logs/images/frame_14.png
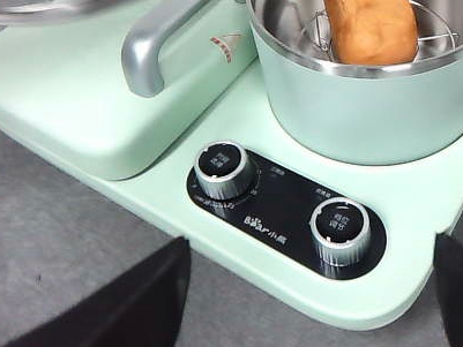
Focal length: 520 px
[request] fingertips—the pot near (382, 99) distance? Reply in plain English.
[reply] The straight-line distance between the gripper tips and the pot near (382, 99) is 172 millimeters.
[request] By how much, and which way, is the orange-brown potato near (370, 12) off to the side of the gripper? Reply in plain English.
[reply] Compared with the fingertips, the orange-brown potato near (370, 12) sits off to the side by 34 millimeters right.
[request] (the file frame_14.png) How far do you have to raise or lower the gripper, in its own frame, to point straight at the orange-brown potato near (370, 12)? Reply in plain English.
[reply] Relative to where the jaws point in the wrist view, the orange-brown potato near (370, 12) is 25 millimeters up.
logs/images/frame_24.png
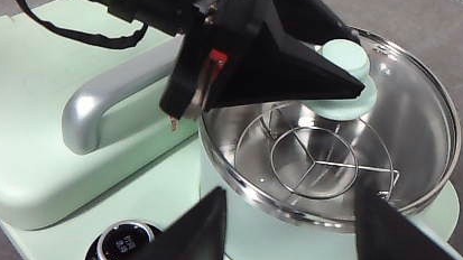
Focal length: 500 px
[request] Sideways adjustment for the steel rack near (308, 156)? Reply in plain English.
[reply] Lining my fingers up with the steel rack near (308, 156) takes a sideways move of 14 millimeters right.
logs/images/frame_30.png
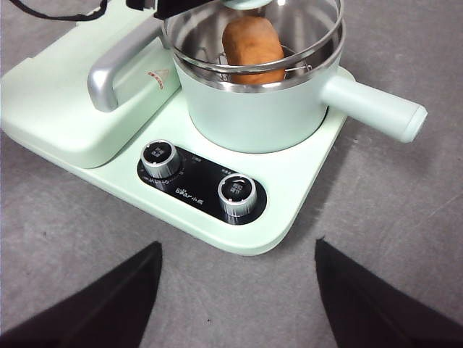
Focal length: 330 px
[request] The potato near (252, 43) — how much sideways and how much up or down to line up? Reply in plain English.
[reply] Pointing the fingers straight at the potato near (252, 43) calls for a shift of 13 millimeters right and 74 millimeters up.
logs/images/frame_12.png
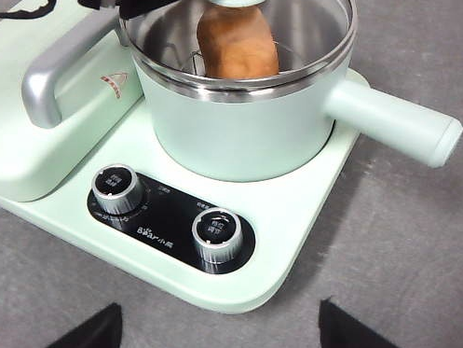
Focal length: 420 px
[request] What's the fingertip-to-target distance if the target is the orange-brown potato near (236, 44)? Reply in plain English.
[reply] The orange-brown potato near (236, 44) is located 219 millimeters from the end effector's fingertips.
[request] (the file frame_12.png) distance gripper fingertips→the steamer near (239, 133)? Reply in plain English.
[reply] The Euclidean distance from the gripper fingertips to the steamer near (239, 133) is 177 millimeters.
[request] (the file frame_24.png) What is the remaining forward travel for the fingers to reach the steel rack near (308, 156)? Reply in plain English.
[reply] Projected onto the approach axis, the distance from the fingertips to the steel rack near (308, 156) comes to 220 millimeters.
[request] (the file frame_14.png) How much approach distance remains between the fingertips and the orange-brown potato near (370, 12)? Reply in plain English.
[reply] The axial distance from the jaws to the orange-brown potato near (370, 12) is 206 millimeters.
